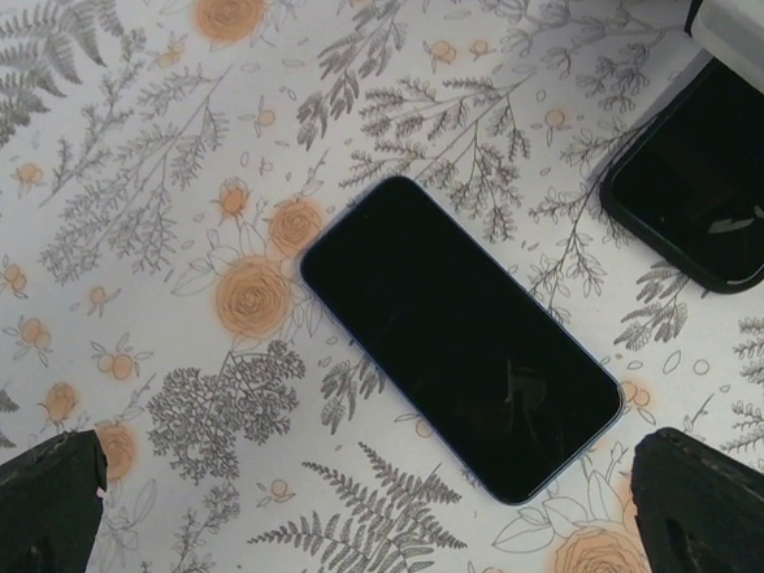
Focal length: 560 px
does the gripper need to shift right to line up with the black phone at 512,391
yes
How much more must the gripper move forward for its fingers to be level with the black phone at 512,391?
Looking down the gripper's axis, the fingertips are behind the black phone at 512,391 by 12.3 cm.
